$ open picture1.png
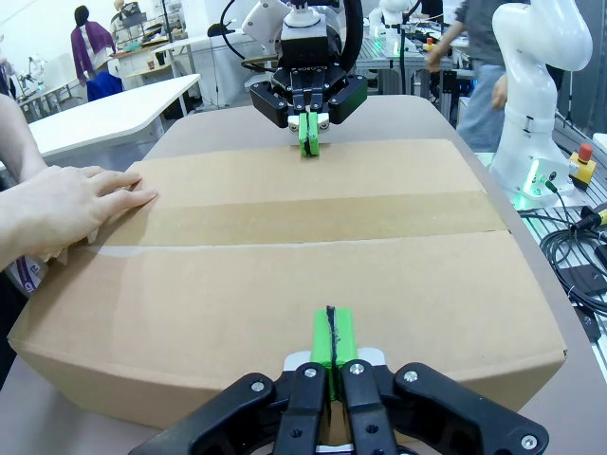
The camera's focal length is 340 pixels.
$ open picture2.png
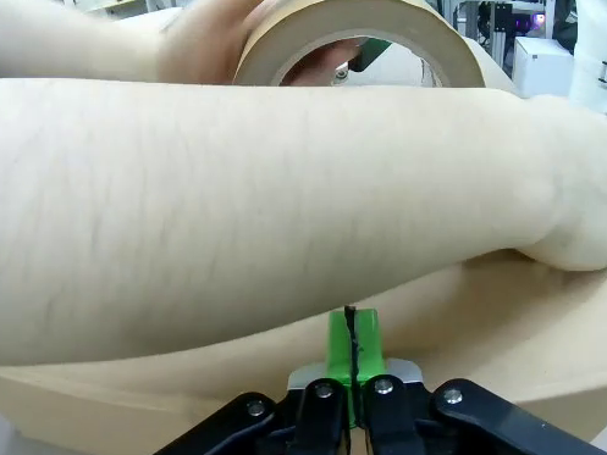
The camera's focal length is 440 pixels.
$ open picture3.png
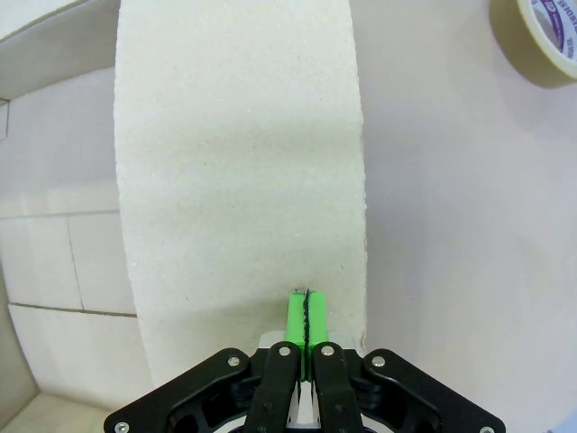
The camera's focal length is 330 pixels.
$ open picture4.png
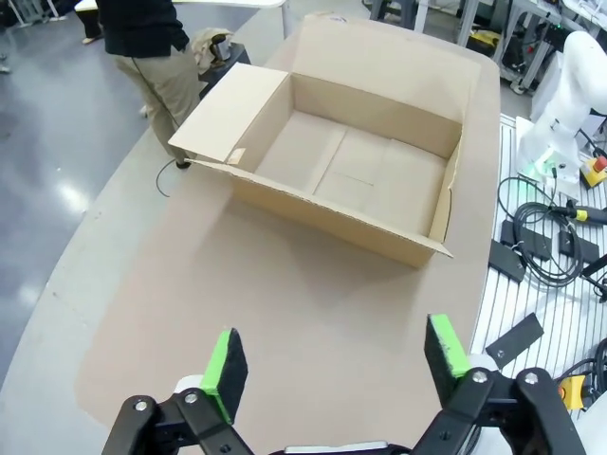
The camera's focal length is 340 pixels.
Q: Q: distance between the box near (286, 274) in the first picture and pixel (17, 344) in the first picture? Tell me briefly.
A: My estimate is 0.19 m.
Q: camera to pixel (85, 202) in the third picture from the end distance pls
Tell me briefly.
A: The camera is 0.09 m from pixel (85, 202) in the third picture from the end.
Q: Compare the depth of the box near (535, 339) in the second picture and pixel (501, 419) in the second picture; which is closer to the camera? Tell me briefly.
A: I'd say pixel (501, 419) in the second picture.
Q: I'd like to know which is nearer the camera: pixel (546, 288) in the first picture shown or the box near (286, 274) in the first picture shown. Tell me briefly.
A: The box near (286, 274) in the first picture shown sits closer.
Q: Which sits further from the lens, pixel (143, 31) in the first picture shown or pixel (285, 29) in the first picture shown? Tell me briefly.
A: Pixel (143, 31) in the first picture shown, by depth.
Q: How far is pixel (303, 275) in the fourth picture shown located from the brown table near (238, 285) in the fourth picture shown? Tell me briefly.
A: It comes to 0.11 m.
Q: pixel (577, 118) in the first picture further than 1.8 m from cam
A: yes
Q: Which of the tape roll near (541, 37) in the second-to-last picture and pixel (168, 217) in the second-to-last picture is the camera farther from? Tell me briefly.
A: The tape roll near (541, 37) in the second-to-last picture is farther.
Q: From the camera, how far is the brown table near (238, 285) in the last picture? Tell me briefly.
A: Its depth is about 0.56 m.
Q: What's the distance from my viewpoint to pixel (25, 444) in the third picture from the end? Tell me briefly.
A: It's about 0.24 m away.
